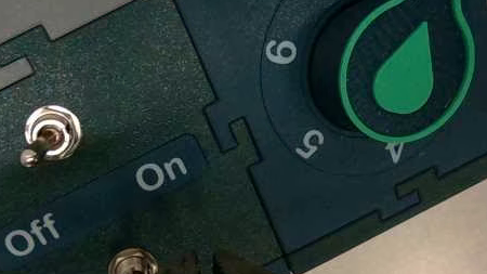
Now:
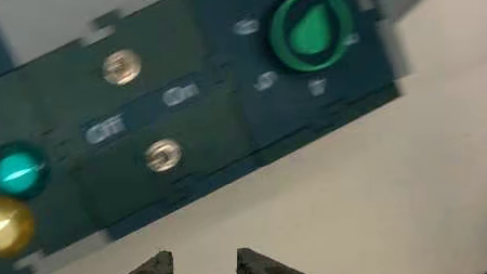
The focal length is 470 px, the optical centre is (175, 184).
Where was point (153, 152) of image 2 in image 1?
[118, 265]
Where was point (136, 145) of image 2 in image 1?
[89, 257]
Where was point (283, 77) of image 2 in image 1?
[340, 138]
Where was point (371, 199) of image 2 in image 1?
[428, 247]
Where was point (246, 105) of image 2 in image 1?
[275, 185]
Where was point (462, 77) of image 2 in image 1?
out of view
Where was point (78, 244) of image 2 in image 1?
out of view
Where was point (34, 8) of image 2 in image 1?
out of view
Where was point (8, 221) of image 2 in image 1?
out of view
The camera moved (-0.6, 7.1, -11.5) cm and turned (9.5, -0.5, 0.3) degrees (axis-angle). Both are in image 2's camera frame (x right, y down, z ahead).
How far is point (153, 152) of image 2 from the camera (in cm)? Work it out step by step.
In image 1: (118, 265)
Lens distortion: small
Without the rotation = (118, 265) rotated by (-9.5, 0.5, -0.3) degrees = (120, 349)
Shift in y = 349 - 152 = 197 px
Pixels from centre = 349 - 184 = 165 px
Depth = (focal length × move down - pixels from centre × move ahead) / shift = (470 × 7.1 - 165 × (-11.5)) / 197 = (3337 - (-1897.5)) / 197 = 5234.5 / 197 = 26.6 cm
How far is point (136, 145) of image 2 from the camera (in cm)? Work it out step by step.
In image 1: (89, 257)
Lens distortion: small
Without the rotation = (89, 257) rotated by (-9.5, 0.5, -0.3) degrees = (90, 340)
Shift in y = 340 - 145 = 195 px
Pixels from centre = 340 - 184 = 156 px
Depth = (focal length × move down - pixels from centre × move ahead) / shift = (470 × 7.1 - 156 × (-11.5)) / 195 = (3337 - (-1794)) / 195 = 5131 / 195 = 26.3 cm
